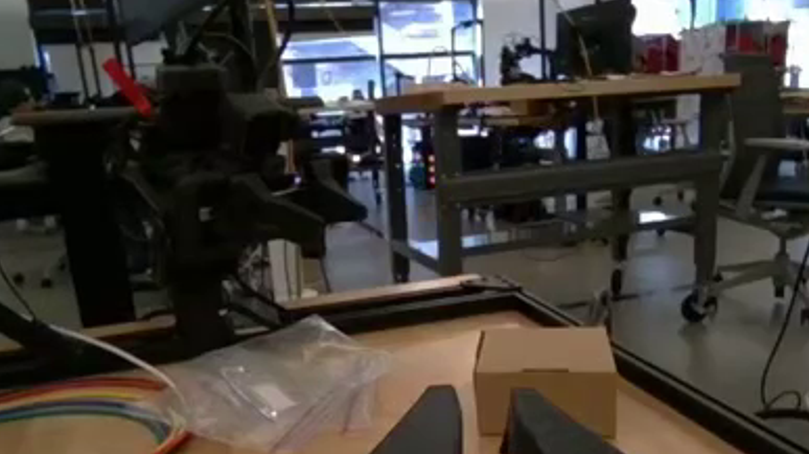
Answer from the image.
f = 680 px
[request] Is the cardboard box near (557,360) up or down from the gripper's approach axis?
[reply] Down
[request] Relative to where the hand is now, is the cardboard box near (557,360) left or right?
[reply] Right
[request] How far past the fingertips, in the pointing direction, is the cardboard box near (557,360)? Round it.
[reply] 0.37 m
